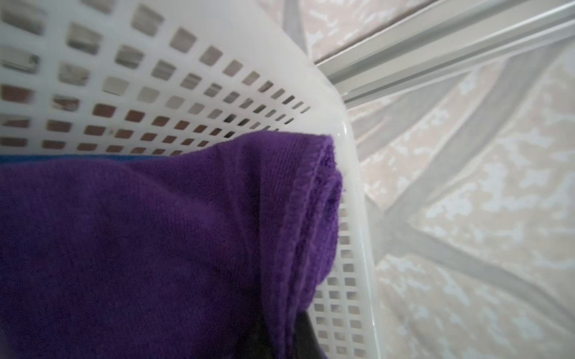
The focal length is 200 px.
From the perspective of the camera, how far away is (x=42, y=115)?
0.230ft

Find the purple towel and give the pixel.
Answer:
[140,248]

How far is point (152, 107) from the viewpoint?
8.9 centimetres

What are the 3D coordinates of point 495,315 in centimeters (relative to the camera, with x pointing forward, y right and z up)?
(13.2, 14.1, -8.2)

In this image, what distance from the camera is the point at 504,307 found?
130 mm

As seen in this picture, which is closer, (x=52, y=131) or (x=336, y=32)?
(x=52, y=131)

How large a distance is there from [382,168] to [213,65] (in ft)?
0.480

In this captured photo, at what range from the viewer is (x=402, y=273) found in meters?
0.162

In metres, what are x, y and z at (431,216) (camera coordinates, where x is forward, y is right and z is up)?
(0.151, 0.113, -0.025)

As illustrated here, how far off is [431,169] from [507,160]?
39mm

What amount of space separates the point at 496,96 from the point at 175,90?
19.1 centimetres

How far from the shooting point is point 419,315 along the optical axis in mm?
155

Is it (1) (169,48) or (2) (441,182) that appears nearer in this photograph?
(1) (169,48)

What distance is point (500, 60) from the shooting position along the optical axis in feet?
0.426

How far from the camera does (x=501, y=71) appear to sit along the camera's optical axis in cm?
13.0

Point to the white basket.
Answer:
[351,192]

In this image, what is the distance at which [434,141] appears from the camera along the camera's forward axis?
0.150 meters

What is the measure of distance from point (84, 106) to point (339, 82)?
15.8cm
